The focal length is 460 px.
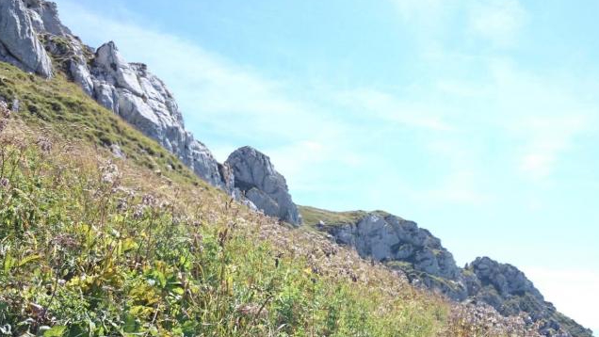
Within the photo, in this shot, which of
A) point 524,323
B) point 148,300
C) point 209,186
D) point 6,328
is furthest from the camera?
point 209,186

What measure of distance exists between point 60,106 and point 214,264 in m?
59.7

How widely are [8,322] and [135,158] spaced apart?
182 feet

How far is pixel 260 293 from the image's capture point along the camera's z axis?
22.0 ft

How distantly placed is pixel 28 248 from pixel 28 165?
369 centimetres

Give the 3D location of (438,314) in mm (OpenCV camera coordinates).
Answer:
(4738, 4956, 15456)

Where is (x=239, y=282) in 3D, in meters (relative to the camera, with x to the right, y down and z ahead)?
(-0.82, 1.61, 6.71)

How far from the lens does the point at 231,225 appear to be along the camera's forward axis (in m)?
8.60

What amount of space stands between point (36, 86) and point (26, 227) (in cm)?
6817

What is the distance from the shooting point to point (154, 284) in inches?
223

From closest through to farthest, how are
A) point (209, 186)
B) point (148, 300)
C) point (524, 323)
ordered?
point (148, 300) → point (524, 323) → point (209, 186)

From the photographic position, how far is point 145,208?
8.10m

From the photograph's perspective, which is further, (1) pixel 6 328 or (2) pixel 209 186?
(2) pixel 209 186

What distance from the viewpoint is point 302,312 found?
6.77 meters

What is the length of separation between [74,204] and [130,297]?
7.59ft

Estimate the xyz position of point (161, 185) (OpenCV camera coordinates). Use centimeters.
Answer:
(-324, 40, 1136)

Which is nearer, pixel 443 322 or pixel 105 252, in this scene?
pixel 105 252

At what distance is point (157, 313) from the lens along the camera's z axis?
211 inches

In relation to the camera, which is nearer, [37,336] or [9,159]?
[37,336]

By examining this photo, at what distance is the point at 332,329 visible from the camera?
6980 mm

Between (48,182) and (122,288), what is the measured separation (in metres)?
3.18

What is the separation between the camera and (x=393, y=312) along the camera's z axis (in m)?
10.2

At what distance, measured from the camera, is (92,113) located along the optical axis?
212 feet
